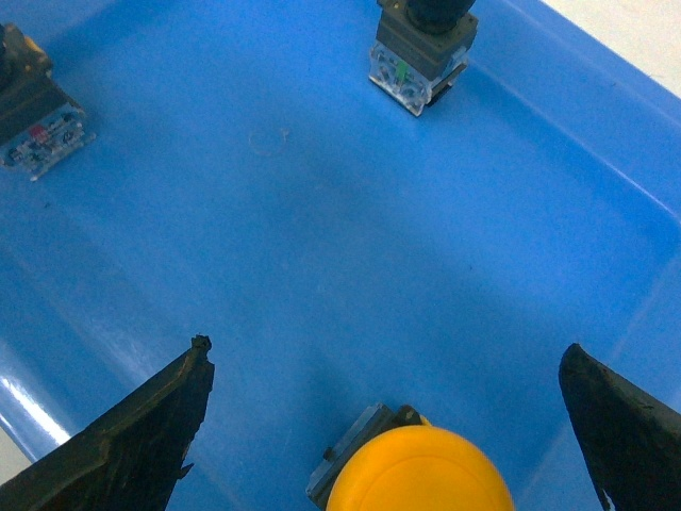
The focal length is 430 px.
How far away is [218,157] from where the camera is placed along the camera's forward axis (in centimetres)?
18.5

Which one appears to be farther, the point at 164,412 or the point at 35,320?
the point at 35,320

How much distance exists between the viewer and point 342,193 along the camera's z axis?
18.5cm

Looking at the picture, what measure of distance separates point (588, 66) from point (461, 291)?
0.378ft

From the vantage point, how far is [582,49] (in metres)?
0.19

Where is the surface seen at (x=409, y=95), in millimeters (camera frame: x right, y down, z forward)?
(28, -78, 192)

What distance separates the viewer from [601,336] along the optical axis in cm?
17.5

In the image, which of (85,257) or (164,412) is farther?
(85,257)

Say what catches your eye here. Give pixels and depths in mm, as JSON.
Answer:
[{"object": "yellow button", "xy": [410, 478], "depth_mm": 82}]

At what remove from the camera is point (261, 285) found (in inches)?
6.60

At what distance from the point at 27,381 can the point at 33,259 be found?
5.1 cm

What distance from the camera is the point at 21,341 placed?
0.14 metres

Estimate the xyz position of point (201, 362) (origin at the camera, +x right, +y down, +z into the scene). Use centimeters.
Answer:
(-3.1, 2.0, 9.1)

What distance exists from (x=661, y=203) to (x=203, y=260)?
8.06 inches

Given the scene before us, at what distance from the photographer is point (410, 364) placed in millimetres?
164

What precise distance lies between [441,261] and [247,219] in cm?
8.2

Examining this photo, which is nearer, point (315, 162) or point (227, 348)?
point (227, 348)

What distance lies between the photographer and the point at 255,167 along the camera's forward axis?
18.5cm
